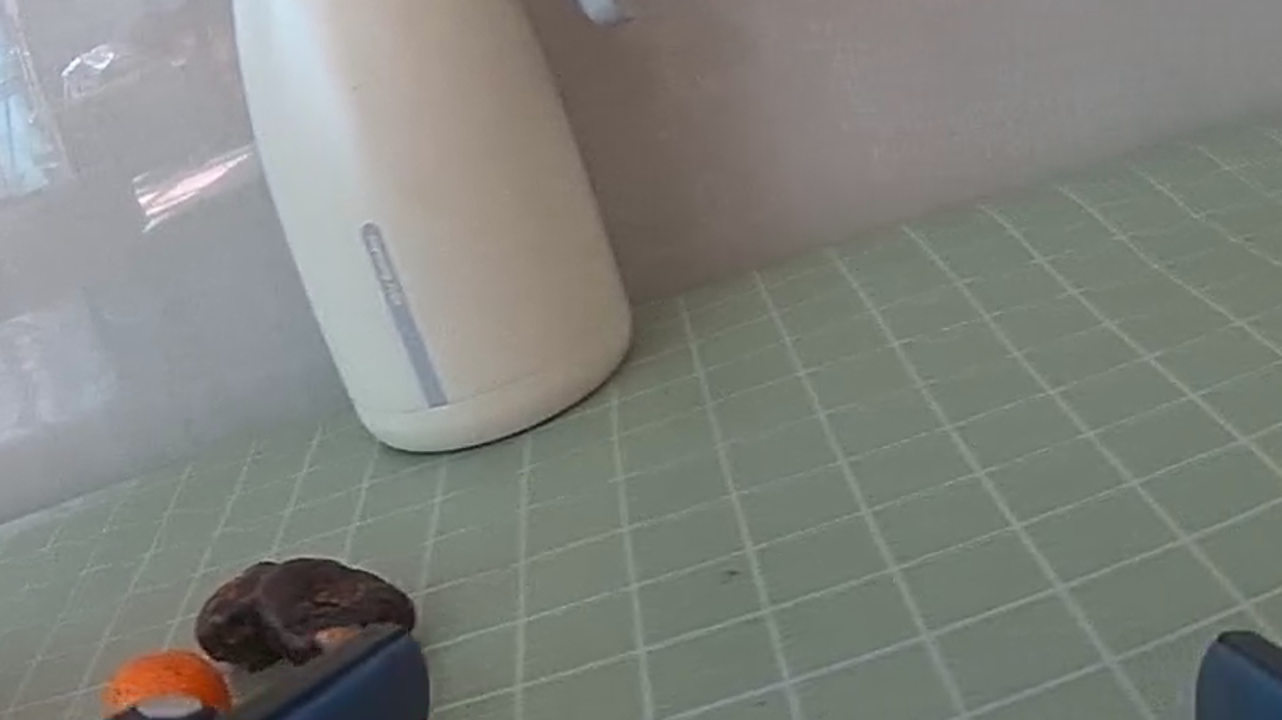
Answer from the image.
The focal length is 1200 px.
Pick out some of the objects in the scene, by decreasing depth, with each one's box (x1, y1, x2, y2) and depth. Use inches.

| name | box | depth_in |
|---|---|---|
| dark brown figurine | [195, 558, 416, 672] | 12.9 |
| orange fruit | [102, 650, 234, 714] | 11.8 |

